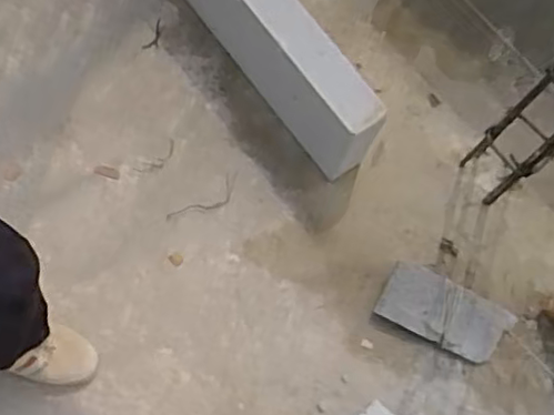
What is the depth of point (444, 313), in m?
1.120
